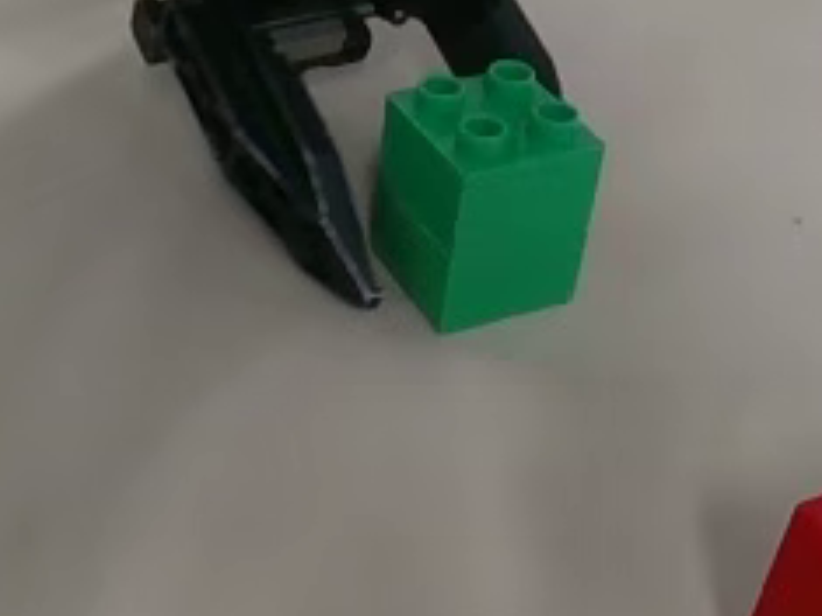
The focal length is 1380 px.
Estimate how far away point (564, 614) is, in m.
0.23
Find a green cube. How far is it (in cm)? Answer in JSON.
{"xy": [487, 190], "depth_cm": 26.0}
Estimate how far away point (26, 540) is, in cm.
24.3
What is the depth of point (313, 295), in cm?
29.8
